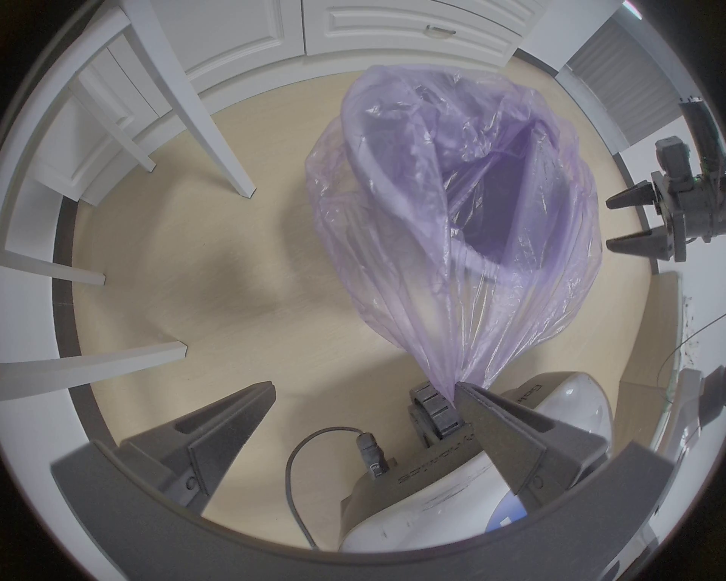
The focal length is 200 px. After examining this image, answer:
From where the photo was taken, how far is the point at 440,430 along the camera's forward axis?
201 mm

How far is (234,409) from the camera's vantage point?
59 millimetres

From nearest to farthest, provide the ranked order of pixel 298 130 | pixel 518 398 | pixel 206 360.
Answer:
pixel 518 398 → pixel 206 360 → pixel 298 130

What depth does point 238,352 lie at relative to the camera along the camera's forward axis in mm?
301

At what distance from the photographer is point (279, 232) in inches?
12.85

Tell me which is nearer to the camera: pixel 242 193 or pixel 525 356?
pixel 242 193

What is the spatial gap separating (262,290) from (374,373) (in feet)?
0.789

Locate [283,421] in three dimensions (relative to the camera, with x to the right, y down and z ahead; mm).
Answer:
(-142, 235, 298)

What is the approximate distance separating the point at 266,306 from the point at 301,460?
30.3cm

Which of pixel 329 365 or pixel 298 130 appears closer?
pixel 329 365

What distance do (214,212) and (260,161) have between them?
141 millimetres

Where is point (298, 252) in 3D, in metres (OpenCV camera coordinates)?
(-0.112, -0.067, 0.327)

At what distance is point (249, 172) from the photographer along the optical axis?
1.087 ft

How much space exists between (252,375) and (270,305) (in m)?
0.129

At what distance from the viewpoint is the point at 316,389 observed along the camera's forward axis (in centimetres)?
31.1

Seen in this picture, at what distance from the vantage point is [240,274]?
31.3cm

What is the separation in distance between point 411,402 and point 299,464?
251 mm

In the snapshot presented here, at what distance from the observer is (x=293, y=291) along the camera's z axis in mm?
321

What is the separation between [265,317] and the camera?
1.024ft

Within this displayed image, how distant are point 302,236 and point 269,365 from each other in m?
0.231

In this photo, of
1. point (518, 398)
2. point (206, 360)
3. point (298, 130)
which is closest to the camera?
point (518, 398)

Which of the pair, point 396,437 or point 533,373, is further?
point 533,373

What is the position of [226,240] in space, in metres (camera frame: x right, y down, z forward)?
(-0.254, -0.095, 0.314)
